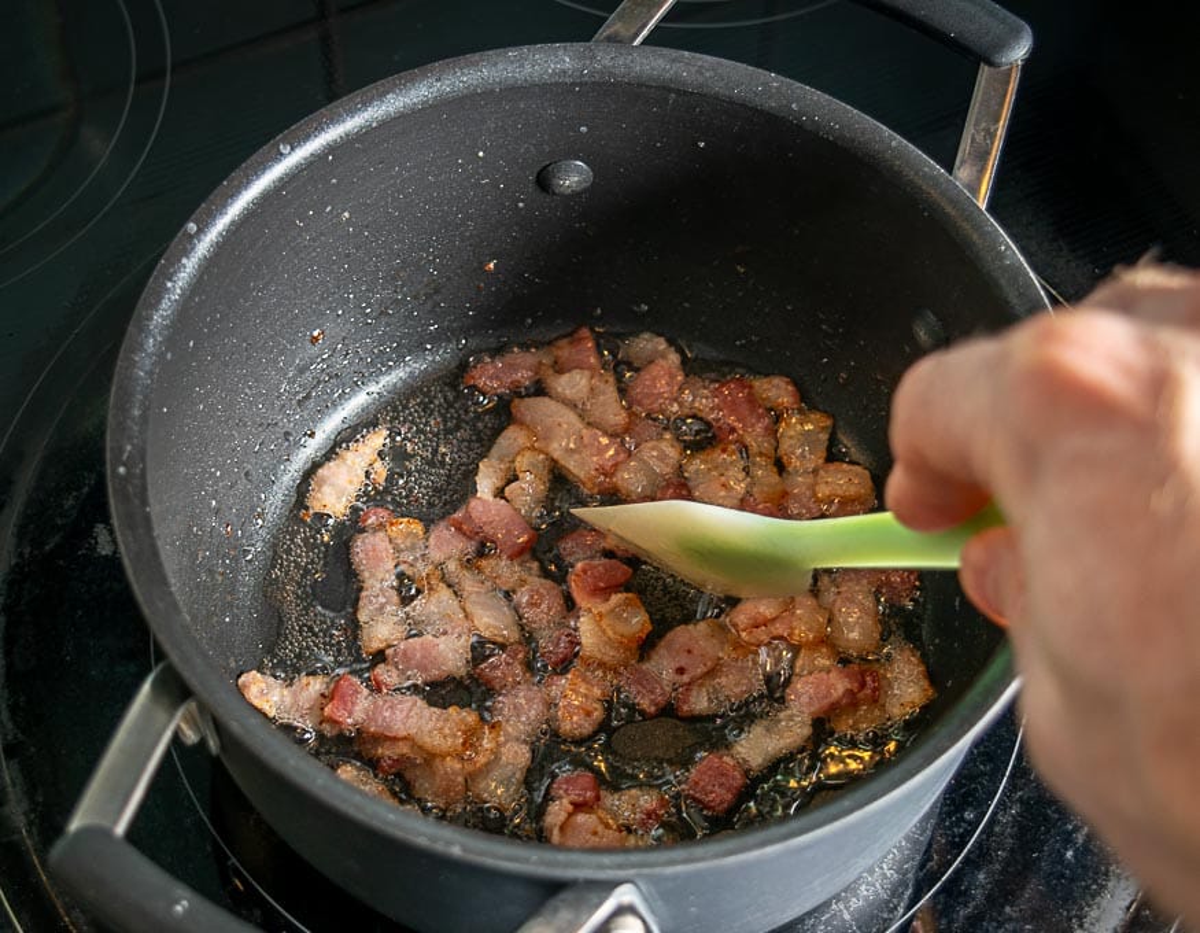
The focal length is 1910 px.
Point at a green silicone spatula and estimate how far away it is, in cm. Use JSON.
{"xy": [774, 545], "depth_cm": 47.3}
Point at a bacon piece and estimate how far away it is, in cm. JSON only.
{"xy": [401, 718], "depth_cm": 48.2}
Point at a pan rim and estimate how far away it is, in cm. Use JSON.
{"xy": [320, 146], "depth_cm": 48.6}
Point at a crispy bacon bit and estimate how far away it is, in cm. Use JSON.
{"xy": [571, 442], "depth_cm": 55.0}
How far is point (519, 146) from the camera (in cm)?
52.8
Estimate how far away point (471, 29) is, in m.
0.619
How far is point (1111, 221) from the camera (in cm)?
58.8
